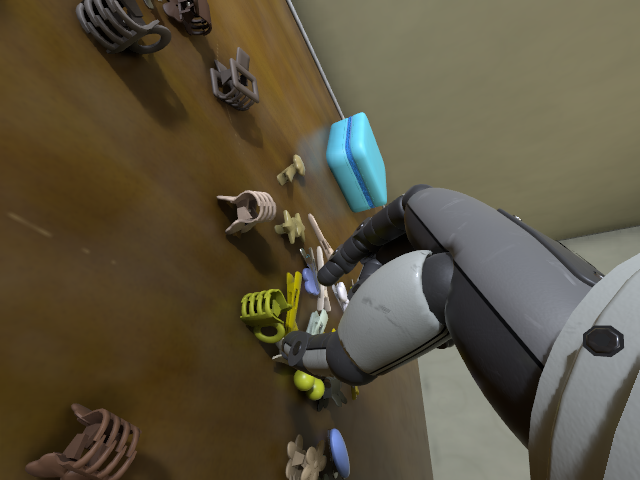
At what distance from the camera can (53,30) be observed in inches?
4.22

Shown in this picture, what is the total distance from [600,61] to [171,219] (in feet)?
1.793

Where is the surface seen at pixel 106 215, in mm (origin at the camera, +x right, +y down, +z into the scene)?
(-77, -9, 109)

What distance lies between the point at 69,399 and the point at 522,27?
0.520 m

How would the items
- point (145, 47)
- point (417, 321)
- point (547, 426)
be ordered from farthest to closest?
point (145, 47) → point (417, 321) → point (547, 426)

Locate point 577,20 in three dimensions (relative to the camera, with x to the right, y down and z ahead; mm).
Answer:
(304, -259, 359)

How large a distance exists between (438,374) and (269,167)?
61.1cm

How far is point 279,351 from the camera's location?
18.4 centimetres

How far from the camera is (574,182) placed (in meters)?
0.553

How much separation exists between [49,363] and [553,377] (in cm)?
11.8

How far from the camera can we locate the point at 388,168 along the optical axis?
0.550m

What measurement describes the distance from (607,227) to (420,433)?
58.5cm

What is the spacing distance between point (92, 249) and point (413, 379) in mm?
531

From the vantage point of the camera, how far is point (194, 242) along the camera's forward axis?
0.144 metres

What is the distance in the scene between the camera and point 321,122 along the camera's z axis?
37.2 cm

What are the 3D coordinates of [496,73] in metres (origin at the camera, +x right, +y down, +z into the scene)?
(0.239, -0.225, 0.411)

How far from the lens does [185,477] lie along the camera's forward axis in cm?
11.4

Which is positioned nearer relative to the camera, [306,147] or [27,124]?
[27,124]

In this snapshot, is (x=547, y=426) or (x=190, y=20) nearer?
(x=547, y=426)

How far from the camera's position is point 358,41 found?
15.33 inches

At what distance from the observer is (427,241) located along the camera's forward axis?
86mm

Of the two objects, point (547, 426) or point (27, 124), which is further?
point (27, 124)

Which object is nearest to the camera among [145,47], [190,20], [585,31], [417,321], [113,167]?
[417,321]
